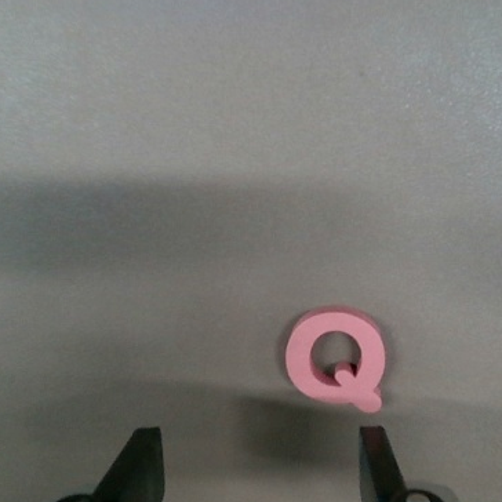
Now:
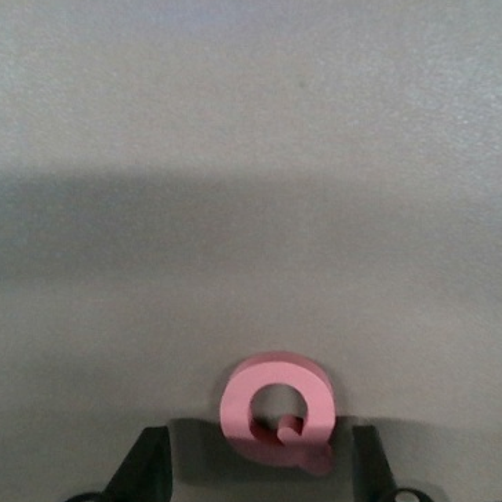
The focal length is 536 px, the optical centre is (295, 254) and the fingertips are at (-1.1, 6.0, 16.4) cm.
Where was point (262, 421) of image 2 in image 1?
[320, 365]
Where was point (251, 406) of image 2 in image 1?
[312, 351]
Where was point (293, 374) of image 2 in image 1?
[351, 324]
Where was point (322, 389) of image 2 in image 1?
[376, 342]
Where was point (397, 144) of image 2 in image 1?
[443, 126]
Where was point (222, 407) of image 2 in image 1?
[288, 351]
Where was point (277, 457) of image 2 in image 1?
[334, 394]
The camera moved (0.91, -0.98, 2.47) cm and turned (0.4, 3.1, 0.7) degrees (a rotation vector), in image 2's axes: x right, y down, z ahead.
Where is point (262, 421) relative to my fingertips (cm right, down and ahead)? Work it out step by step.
In image 1: (320, 365)
Lens distortion: small
Corrected for the turn = (320, 365) rotated by (-0.4, -3.1, -0.7) degrees = (292, 369)
Shift in y = 369 − 421 = -52 px
Pixels from centre = 369 − 254 = 115 px
Depth = (focal length × move down − pixels from centre × move ahead) ÷ shift = (536 × (-0.98) − 115 × 2.47) ÷ (-52) = (-525.28 − 284.05) ÷ (-52) = -809.33 ÷ (-52) = 15.6 cm
Right of the camera = (x − centre x) × depth ÷ focal length = (262 − 295) × 15.6 ÷ 536 = -1.0 cm
Down from the camera = (y − centre y) × depth ÷ focal length = (421 − 254) × 15.6 ÷ 536 = 4.9 cm
From the fingertips = (right, down, depth) − fingertips = (-1.0, 4.9, 15.6) − (-1.1, 6.0, 16.4) = (0.1, -1.1, -0.8) cm
Would closing now pinch that exact spot? maybe
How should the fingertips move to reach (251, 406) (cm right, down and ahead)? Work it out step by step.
In image 1: (312, 351)
Lens distortion: small
Corrected for the turn = (312, 351) rotated by (-0.4, -3.1, -0.7) degrees = (284, 355)
Shift in y = 355 − 406 = -51 px
Pixels from centre = 355 − 254 = 101 px
Depth = (focal length × move down − pixels from centre × move ahead) ÷ shift = (536 × (-0.98) − 101 × 2.47) ÷ (-51) = (-525.28 − 249.47) ÷ (-51) = -774.75 ÷ (-51) = 15.2 cm
Right of the camera = (x − centre x) × depth ÷ focal length = (251 − 295) × 15.2 ÷ 536 = -1.2 cm
Down from the camera = (y − centre y) × depth ÷ focal length = (406 − 254) × 15.2 ÷ 536 = 4.3 cm
From the fingertips = (right, down, depth) − fingertips = (-1.2, 4.3, 15.2) − (-1.1, 6.0, 16.4) = (-0.1, -1.7, -1.2) cm
Would closing now pinch that exact spot? maybe
